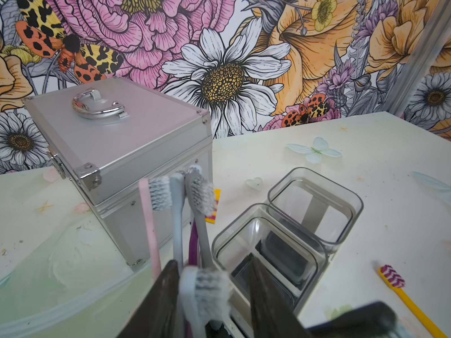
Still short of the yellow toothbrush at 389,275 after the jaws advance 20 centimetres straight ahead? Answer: Nope
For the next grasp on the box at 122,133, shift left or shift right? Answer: Left
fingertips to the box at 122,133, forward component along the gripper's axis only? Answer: About 5.5 inches
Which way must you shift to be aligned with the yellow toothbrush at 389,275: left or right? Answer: Right
